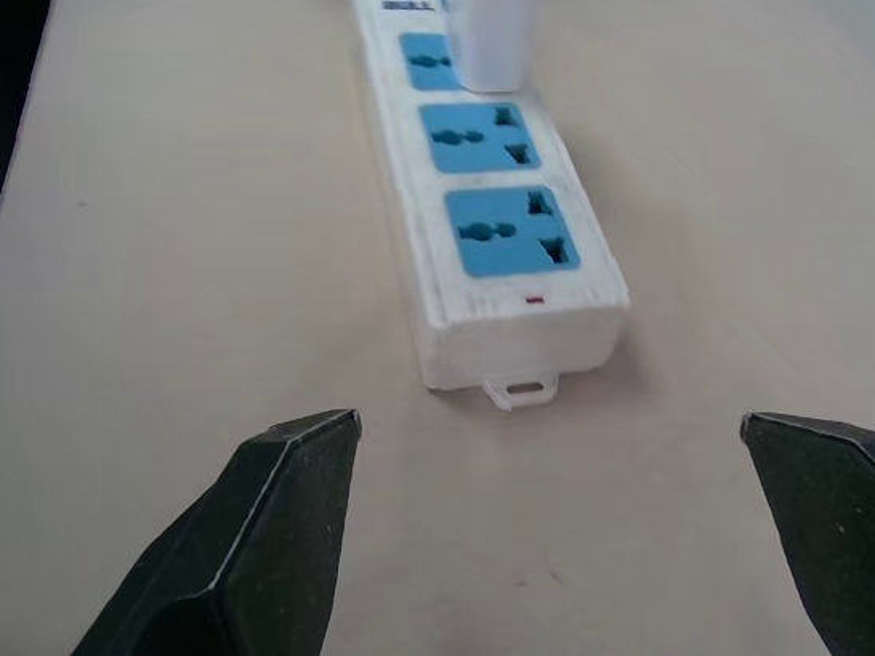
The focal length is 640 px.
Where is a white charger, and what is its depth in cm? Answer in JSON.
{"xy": [487, 15], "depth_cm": 19.9}
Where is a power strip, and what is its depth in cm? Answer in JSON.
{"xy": [516, 284], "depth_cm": 17.8}
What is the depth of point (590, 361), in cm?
20.0
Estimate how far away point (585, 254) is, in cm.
18.9
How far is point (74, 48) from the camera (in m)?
0.259
